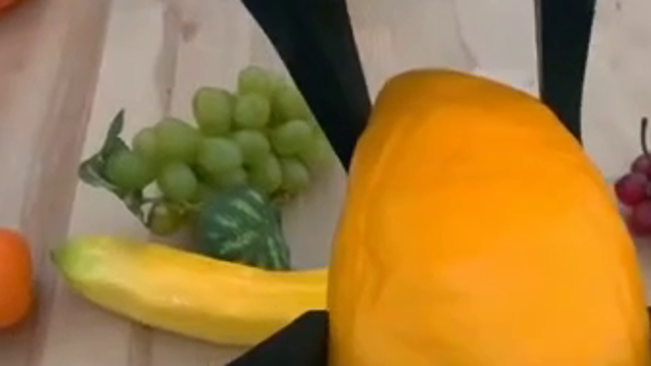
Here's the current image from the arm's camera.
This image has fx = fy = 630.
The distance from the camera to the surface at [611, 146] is 0.357 metres.
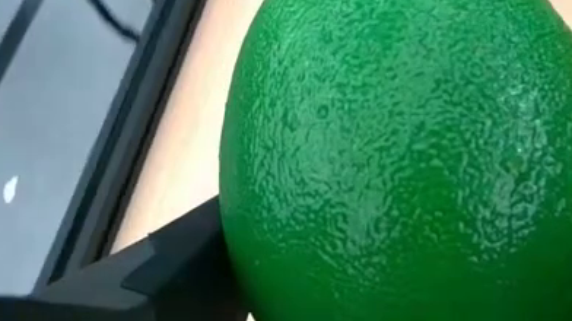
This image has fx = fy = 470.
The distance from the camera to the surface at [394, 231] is 0.060 metres.
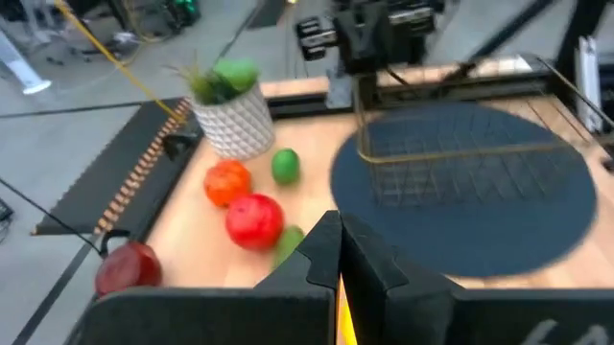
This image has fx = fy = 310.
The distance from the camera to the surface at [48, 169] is 2.331 metres.
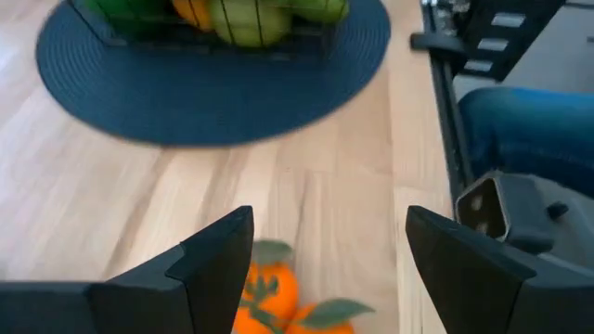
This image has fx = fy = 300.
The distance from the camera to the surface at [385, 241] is 0.211 metres.
